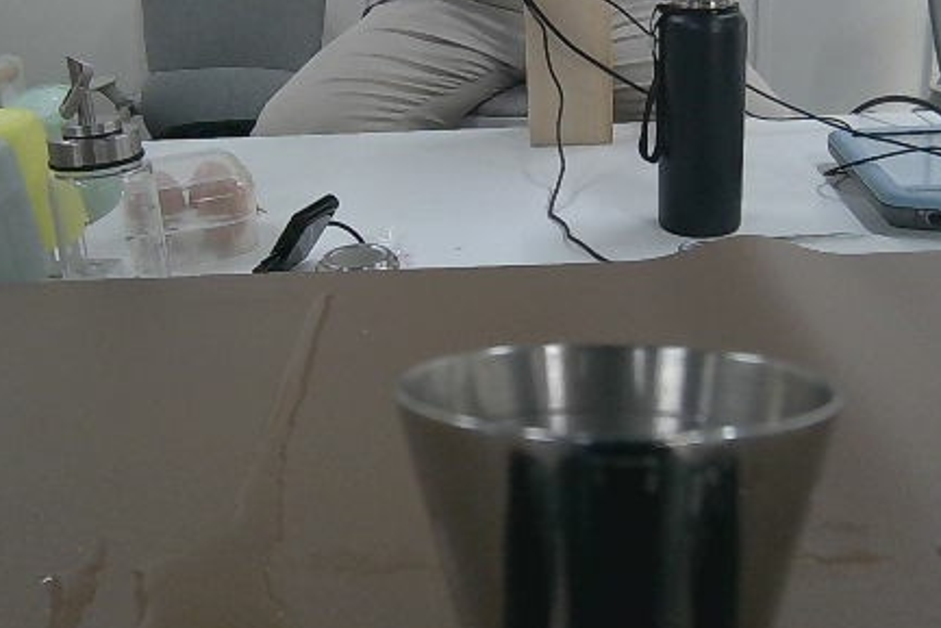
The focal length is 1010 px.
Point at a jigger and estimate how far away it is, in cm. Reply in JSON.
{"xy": [616, 490], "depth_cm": 19.3}
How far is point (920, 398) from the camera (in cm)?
38.8
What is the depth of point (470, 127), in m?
1.446
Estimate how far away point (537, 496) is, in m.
0.196
